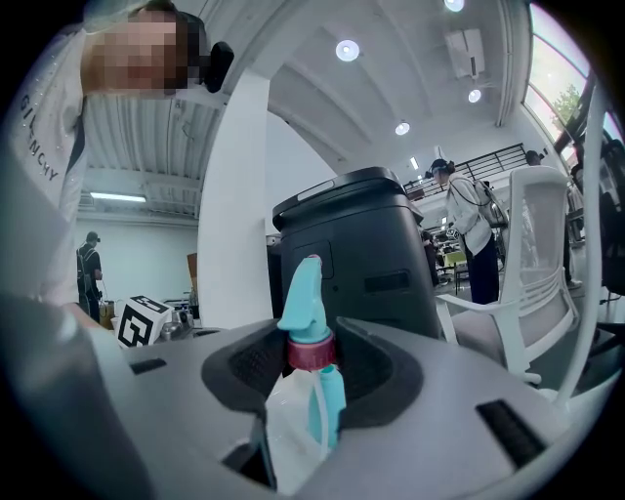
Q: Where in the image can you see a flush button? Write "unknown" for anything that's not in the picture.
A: unknown
